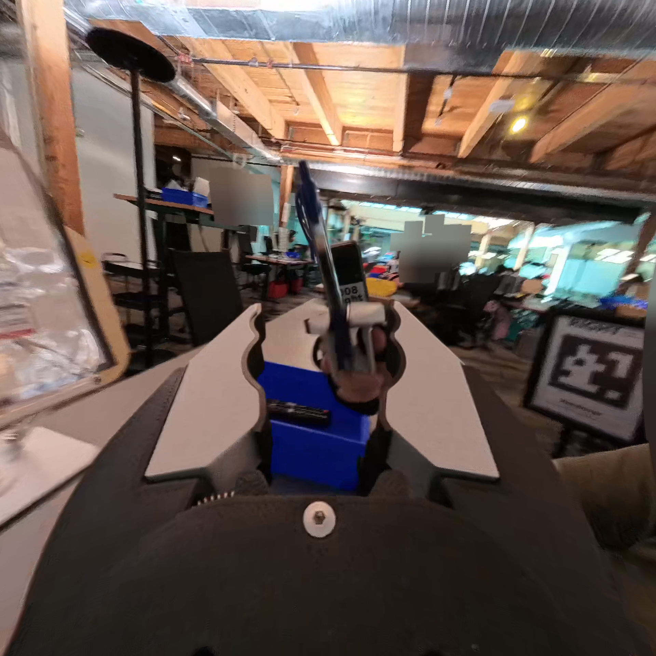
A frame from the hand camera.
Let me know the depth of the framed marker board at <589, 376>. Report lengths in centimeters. 69.7 centimeters
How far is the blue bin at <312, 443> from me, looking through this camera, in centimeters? 41.6 centimeters
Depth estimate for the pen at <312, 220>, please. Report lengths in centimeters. 16.6 centimeters
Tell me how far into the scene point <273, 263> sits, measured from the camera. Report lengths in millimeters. 4359 millimeters
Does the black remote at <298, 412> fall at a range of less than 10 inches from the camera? no
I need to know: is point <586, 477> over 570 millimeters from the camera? no
